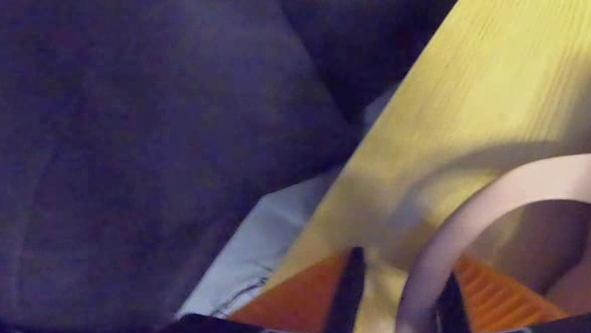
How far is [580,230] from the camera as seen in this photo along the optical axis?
0.388 feet

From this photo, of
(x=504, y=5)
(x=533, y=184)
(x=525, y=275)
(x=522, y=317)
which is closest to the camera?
(x=522, y=317)

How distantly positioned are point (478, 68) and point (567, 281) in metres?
0.150

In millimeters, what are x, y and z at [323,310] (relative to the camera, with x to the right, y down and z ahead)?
(6, 58, 105)

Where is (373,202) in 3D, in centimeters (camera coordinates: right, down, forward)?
(4.1, 2.3, 17.1)

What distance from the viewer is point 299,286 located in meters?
0.125

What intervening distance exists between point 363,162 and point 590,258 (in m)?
0.132

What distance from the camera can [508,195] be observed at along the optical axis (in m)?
0.101

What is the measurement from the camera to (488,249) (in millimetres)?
136

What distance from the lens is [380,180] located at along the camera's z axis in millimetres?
171

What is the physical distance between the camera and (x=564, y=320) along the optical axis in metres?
0.057

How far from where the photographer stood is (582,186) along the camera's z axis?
92 millimetres

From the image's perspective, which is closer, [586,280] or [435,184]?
[586,280]

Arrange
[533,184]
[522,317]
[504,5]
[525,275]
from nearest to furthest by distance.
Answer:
[522,317]
[533,184]
[525,275]
[504,5]

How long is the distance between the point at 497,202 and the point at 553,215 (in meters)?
0.061

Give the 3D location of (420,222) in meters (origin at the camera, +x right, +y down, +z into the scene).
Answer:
(0.064, 0.036, 0.162)

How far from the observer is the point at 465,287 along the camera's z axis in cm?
9.8

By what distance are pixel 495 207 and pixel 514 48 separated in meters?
0.134

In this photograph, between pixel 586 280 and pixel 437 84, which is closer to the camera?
pixel 586 280

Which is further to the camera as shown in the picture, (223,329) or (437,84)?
(437,84)

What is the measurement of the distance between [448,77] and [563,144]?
8.6cm

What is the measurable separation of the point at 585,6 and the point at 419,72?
160mm

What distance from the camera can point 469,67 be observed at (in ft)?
0.541
